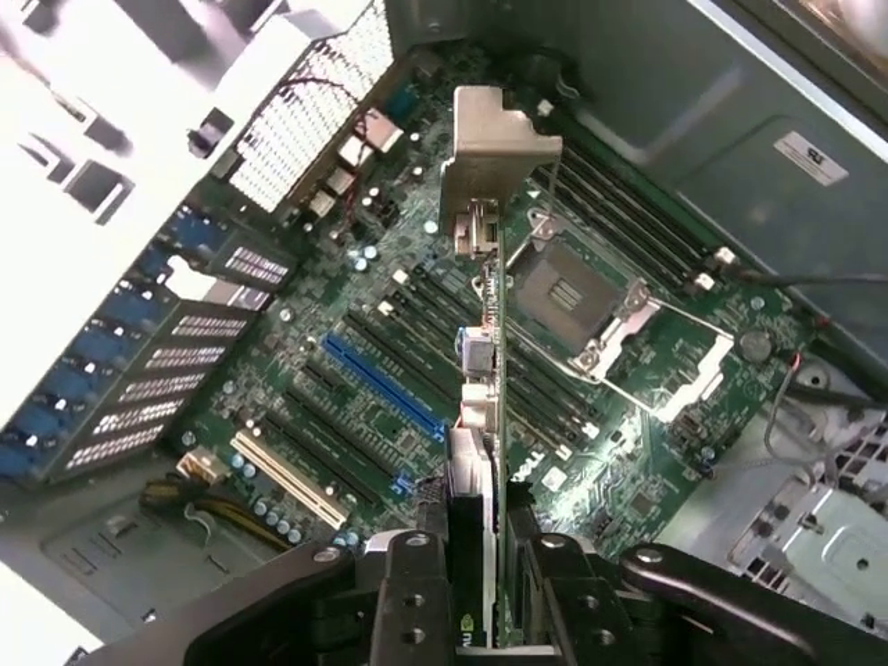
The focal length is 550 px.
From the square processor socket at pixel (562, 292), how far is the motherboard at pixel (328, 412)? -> 0.165m
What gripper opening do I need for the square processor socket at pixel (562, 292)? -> 0.047m
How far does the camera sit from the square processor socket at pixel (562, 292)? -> 0.343m
